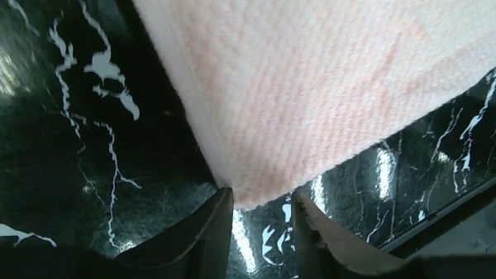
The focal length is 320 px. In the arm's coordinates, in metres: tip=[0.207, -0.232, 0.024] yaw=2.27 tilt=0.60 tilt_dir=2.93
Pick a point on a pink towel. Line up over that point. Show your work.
Pink towel: pixel (300, 60)
Where the gripper would land: (258, 197)
Offset right in the image ≈ 0.017 m
Offset up in the image ≈ 0.062 m
Image right, in the arm's axes = (cos(yaw), sin(yaw)) = (cos(2.27), sin(2.27)) = (-0.644, 0.765)
Image up, in the arm's axes = (-sin(yaw), cos(yaw)) = (-0.765, -0.644)
Move = offset right × image right + offset up × image up = 0.017 × (-0.644, 0.765) + 0.062 × (-0.765, -0.644) = (-0.058, -0.027) m
Target = tip + move = (0.207, -0.232) + (-0.058, -0.027) = (0.149, -0.259) m
Distance to move = √((-0.058)² + (-0.027)²) = 0.064 m
Already lined up (within 0.02 m)? 0.064 ≥ 0.02, so no
